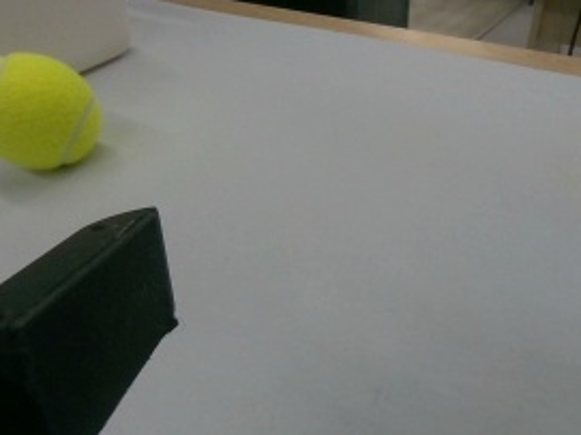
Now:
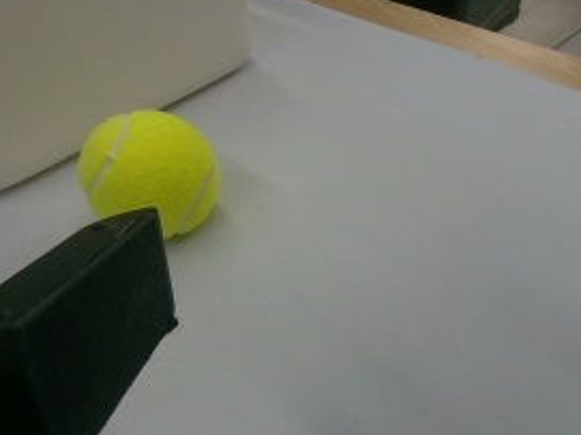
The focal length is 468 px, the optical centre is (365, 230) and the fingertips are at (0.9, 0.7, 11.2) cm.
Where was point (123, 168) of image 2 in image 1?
[4, 91]
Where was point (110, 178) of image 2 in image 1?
out of view
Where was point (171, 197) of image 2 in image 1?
[52, 117]
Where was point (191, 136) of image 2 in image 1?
[70, 72]
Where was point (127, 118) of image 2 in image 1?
[5, 58]
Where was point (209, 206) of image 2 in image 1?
[92, 137]
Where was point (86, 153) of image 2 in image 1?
out of view
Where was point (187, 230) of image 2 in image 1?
[74, 160]
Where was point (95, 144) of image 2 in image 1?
out of view
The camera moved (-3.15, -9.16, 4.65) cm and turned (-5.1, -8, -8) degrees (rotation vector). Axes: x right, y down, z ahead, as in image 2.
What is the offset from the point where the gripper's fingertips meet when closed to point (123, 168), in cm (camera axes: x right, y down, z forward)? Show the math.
In image 1: (4, 91)
Lens distortion: small
Without the rotation = (4, 91) rotated by (5.1, 8, 8) degrees = (112, 17)
Shift in y = 17 - 168 = -151 px
Pixels from centre = 17 - 230 = -213 px
Depth = (focal length * move down - pixels from centre * move ahead) / shift = (468 * (-9.16) - (-213) * 4.65) / (-151) = (-4286.88 - (-990.45)) / (-151) = -3296.43 / (-151) = 21.8 cm
Right of the camera = (x - centre x) * depth / focal length = (123 - 365) * 21.8 / 468 = -11.3 cm
Down from the camera = (y - centre y) * depth / focal length = (168 - 230) * 21.8 / 468 = -2.9 cm
Offset = (right, down, depth) - fingertips = (-11.3, -2.9, 21.8) - (0.9, 0.7, 11.2) = (-12.2, -3.6, 10.6) cm
Between the fingers? no
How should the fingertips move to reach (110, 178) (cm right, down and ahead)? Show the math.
In image 1: out of view, so can't triangulate
Estimated depth ≈ 21.5 cm
Right of the camera = (x - centre x) * depth / focal length = (110 - 365) * 21.5 / 468 = -11.7 cm
Down from the camera = (y - centre y) * depth / focal length = (178 - 230) * 21.5 / 468 = -2.4 cm
Offset = (right, down, depth) - fingertips = (-11.7, -2.4, 21.5) - (0.9, 0.7, 11.2) = (-12.6, -3.1, 10.3) cm
Between the fingers? no
